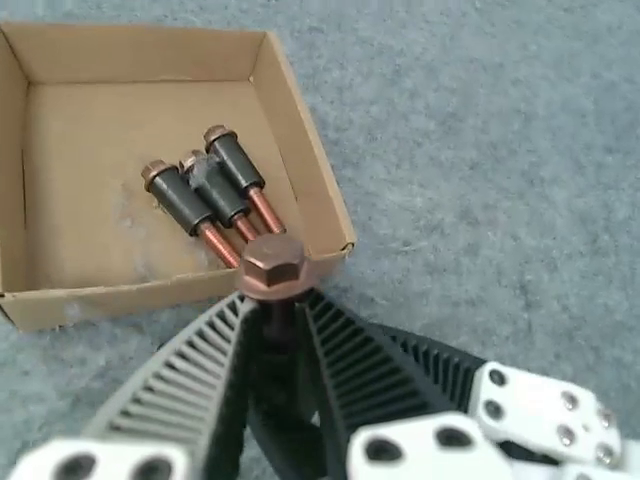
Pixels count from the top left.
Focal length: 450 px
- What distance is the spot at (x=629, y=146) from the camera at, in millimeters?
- approx. 356 mm
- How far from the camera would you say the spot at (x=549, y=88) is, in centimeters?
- approx. 37.0 cm
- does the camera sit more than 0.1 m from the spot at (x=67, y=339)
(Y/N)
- Y
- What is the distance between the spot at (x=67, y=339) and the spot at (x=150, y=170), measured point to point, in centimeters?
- approx. 8.9 cm
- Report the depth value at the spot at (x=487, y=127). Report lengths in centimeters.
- approx. 32.9 cm
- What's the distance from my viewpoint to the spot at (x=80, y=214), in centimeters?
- approx. 22.3 cm
